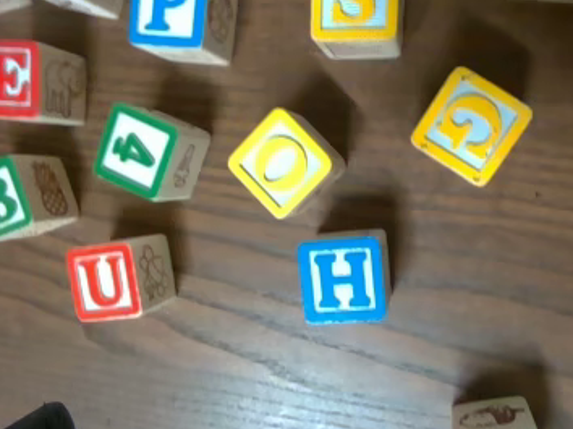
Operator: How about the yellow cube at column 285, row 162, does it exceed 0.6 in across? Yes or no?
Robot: yes
